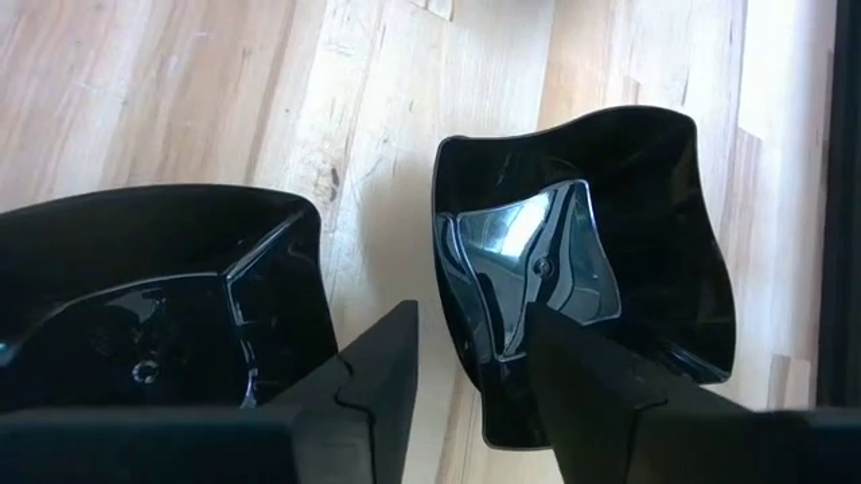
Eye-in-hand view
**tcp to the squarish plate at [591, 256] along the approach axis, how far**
2.7 centimetres

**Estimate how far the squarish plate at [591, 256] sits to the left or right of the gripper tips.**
Right by 3.8 centimetres

